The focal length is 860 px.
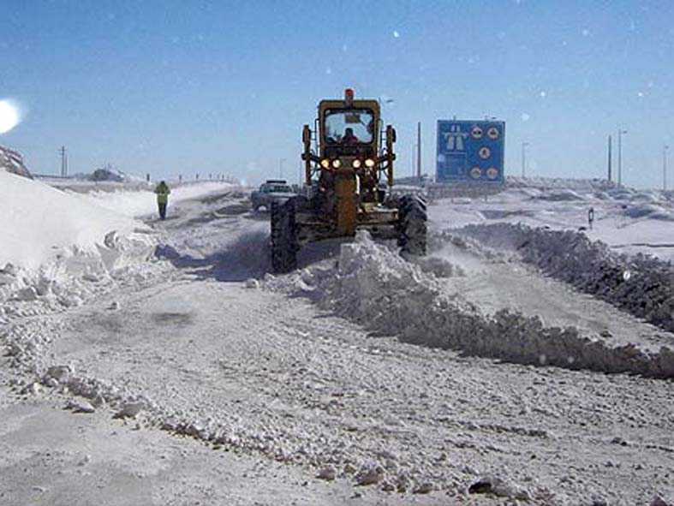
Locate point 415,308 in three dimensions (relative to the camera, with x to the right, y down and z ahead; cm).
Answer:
(91, 65, 1002)

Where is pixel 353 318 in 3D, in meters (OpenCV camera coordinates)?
(0.20, 0.81, 10.66)

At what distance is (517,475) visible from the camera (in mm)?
5262

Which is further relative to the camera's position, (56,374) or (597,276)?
(597,276)

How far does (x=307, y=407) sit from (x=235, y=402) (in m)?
0.60

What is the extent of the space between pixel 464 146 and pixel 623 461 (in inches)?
1279

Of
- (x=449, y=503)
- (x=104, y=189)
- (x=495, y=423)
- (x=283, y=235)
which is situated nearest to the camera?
(x=449, y=503)

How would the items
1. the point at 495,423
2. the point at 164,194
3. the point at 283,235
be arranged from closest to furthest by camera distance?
the point at 495,423 → the point at 283,235 → the point at 164,194

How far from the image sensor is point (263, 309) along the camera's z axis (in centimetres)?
1152

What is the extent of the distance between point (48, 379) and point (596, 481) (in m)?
4.67

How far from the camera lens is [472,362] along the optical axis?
328 inches

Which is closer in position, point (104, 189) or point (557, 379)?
point (557, 379)

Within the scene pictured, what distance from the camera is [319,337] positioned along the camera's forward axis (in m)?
9.56

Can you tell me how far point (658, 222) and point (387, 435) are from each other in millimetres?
21235

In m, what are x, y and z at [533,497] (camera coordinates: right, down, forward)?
(1.12, 1.39, 4.92)

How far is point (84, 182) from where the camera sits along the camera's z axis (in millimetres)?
67438

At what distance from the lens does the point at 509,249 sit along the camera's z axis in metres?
20.7

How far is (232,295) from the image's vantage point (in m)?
12.8

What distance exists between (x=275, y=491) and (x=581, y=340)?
432 cm

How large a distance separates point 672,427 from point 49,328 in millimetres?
6833

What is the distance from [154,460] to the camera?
5.59 meters

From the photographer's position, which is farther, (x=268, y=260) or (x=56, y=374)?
(x=268, y=260)

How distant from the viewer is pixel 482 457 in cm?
561
